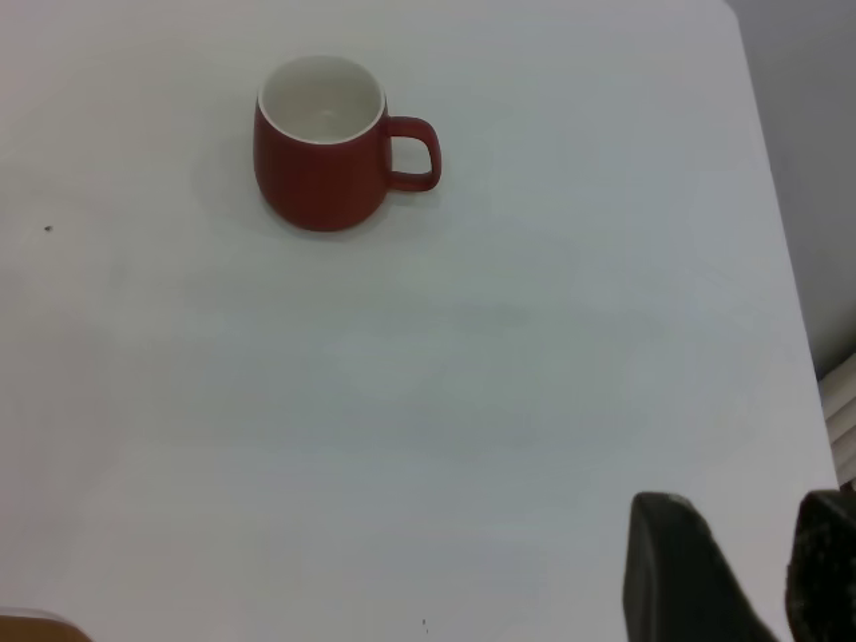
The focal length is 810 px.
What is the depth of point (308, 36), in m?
0.66
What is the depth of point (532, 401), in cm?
51.2
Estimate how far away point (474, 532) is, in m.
0.47
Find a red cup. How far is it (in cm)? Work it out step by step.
Pixel: (323, 161)
Edge pixels: (298, 60), (372, 212)
Span in the image = √((372 − 298)² + (212 − 60)²) = 169 px
Real span ≈ 11.2 cm
Depth = focal length × real span ÷ span in the image = 810 × 11.2 ÷ 169 = 53.7 cm
